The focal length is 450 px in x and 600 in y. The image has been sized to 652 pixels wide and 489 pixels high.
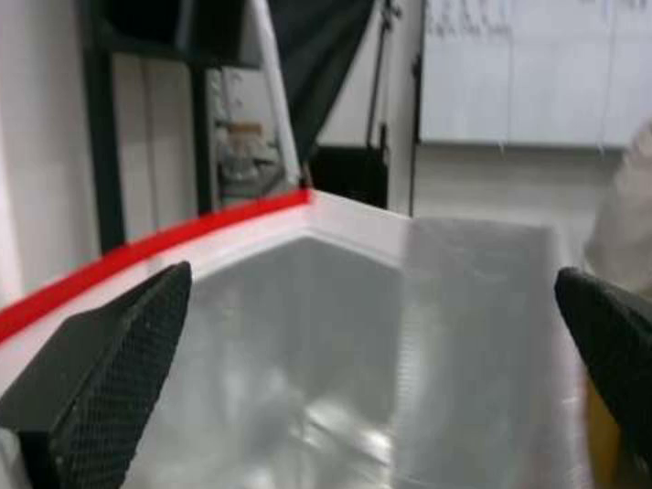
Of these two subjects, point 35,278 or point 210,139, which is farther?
point 210,139

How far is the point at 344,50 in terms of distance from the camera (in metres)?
1.173

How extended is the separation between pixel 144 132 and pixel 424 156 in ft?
6.295

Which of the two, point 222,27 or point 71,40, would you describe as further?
point 222,27

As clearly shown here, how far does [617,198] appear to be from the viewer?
4.897 ft

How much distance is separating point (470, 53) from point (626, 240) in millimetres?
1072

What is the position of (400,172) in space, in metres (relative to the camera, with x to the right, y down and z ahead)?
(0.425, -0.306, 2.544)

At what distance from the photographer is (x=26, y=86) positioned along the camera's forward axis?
28.67 inches

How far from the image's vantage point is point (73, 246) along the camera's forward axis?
0.840m

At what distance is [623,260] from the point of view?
144.8 cm

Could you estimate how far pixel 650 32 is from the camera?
6.911 ft

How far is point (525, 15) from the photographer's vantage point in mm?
2139

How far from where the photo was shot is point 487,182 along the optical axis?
8.620 feet

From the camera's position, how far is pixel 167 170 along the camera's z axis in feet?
3.636

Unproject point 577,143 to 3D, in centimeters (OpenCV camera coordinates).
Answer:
(129.3, -38.6, 225.6)

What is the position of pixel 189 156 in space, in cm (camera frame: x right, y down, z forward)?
(-37.2, -17.9, 122.4)

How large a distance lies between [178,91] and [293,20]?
32.5cm

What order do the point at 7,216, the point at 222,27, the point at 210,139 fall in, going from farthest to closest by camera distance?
the point at 210,139 → the point at 222,27 → the point at 7,216

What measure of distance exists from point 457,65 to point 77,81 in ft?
6.043

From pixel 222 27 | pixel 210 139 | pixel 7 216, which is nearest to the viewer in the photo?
pixel 7 216

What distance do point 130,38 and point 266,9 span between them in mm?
344

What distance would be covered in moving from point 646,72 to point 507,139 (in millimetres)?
689

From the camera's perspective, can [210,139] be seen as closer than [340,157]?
Yes
